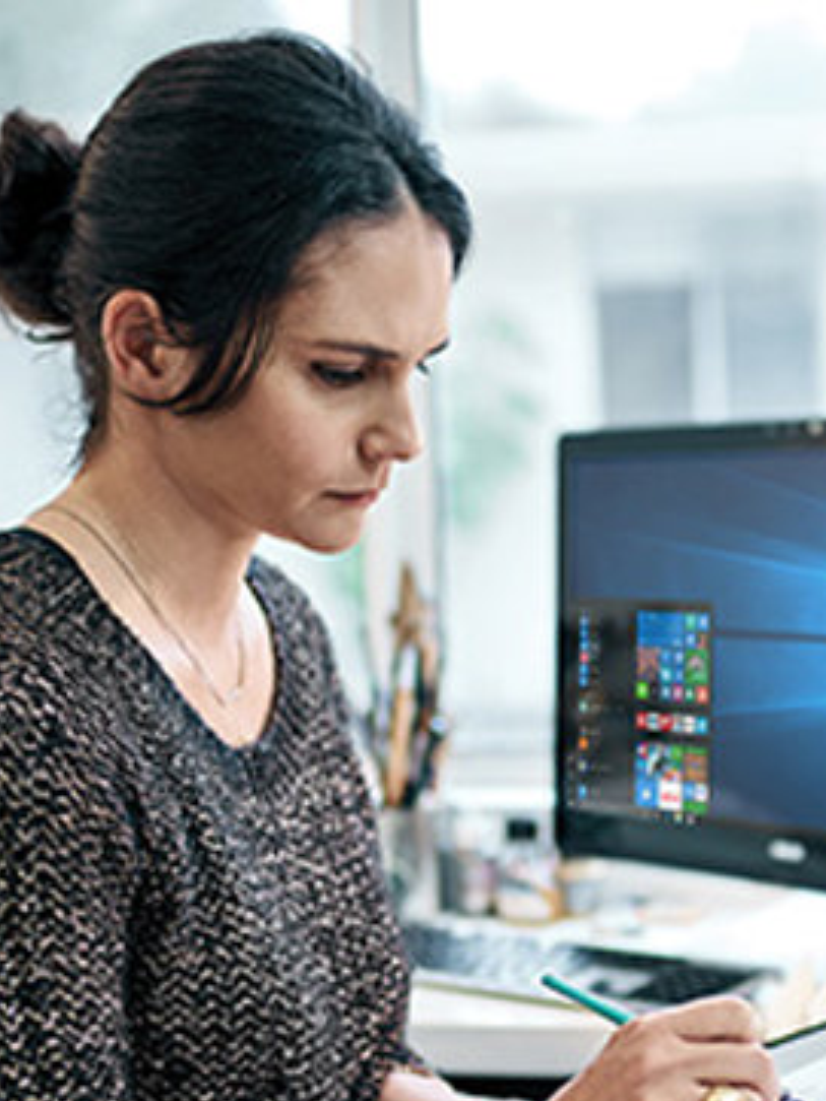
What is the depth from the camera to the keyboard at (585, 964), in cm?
160.3
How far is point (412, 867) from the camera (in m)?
1.82
